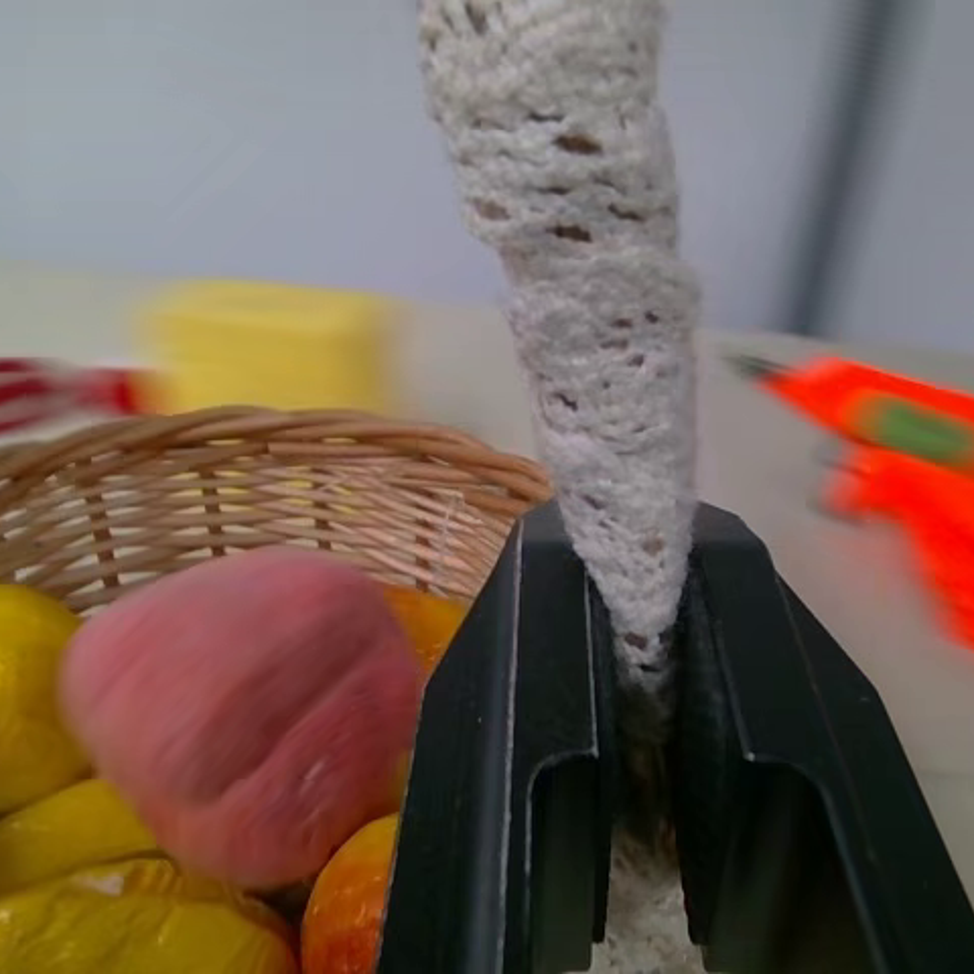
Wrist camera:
I'm curious how wide the fruits at (220,713) is.
Answer: 6.4 centimeters
How much distance separates the camera from the fruits at (220,713)?
Answer: 14.7 centimeters
